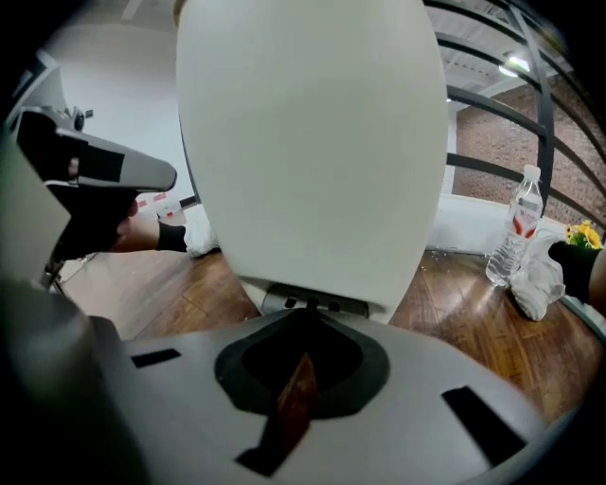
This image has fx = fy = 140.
What's the 3D distance the point at x=222, y=318 to the point at x=426, y=323, in inches? Answer: 11.4
Next, the distance between the point at x=210, y=244 and the point at x=180, y=314. In inches, please. Answer: 7.8
What depth would a depth sensor at the camera report for the point at x=210, y=244, in inches? Answer: 13.6
Tell me the distance between the camera and the point at x=330, y=318. In inches, please. Answer: 3.4
Compared with the point at x=426, y=323, is the point at x=222, y=318 closer to the camera? Answer: No
Who's farther from the camera here, the point at x=283, y=317 or the point at x=180, y=314? Answer: point at x=180, y=314
The point at x=283, y=317 and the point at x=224, y=311: distance, in inches? Answer: 6.5
From this vantage point, how far off is the point at x=224, y=311, in inches? Answer: 7.7
